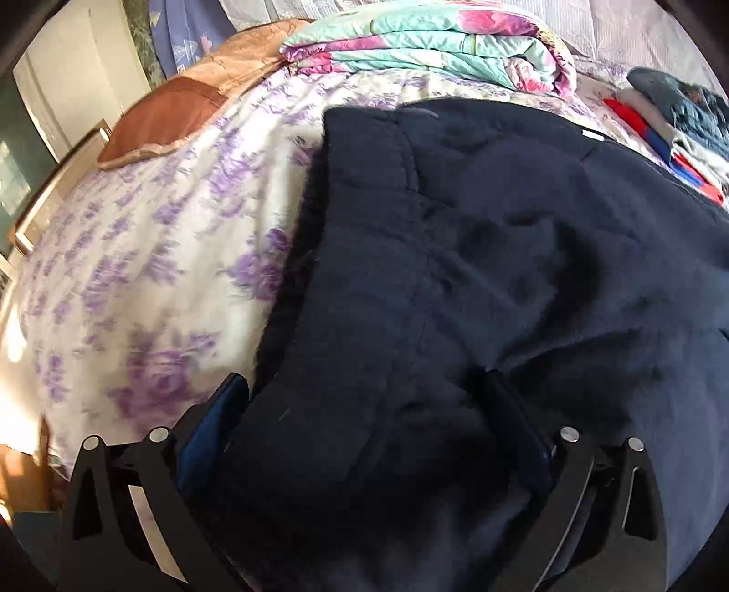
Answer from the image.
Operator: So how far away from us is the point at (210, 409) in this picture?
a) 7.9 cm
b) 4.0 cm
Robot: a
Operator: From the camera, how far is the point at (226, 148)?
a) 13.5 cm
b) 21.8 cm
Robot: b
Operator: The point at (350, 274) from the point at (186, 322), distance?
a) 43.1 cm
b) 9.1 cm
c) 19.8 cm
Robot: b
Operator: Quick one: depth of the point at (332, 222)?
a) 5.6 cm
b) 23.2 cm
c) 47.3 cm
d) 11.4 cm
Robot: d
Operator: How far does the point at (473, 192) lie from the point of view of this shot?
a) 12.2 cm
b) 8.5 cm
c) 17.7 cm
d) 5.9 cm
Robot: a
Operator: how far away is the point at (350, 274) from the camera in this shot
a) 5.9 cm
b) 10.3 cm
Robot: b
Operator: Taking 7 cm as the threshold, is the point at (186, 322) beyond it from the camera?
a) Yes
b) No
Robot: a
